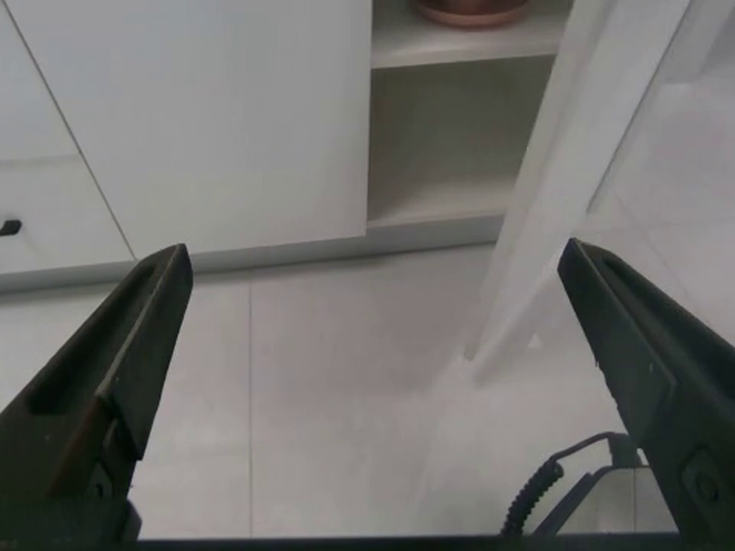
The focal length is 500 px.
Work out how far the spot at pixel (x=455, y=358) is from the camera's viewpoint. Depth: 0.809m.
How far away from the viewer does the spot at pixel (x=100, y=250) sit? Roughly 0.752m from the viewpoint.
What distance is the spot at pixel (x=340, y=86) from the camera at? 0.622m from the camera.
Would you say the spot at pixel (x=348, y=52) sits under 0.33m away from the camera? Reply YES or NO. NO
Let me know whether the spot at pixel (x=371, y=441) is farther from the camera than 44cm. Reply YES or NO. YES
